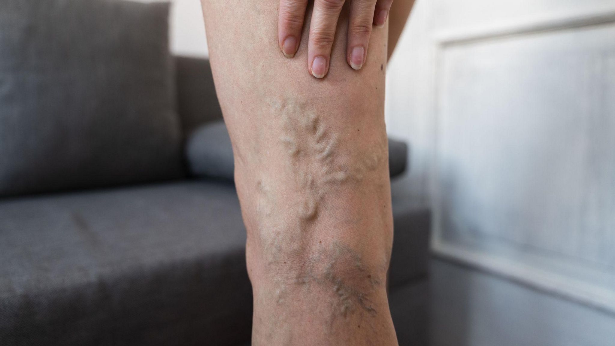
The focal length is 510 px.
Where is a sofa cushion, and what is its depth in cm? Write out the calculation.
Pixel: (222, 162)
Opposite edges: (186, 151), (405, 157)
Span in pixels = sqrt((405 - 186)^2 + (157 - 151)^2) = 219 px
Actual span: about 48.0 cm
Distance from the camera = focal length * actual span / span in pixels = 510 * 48.0 / 219 = 111.8 cm
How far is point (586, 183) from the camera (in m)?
1.022
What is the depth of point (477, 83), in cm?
119.5
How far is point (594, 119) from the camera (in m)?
1.003
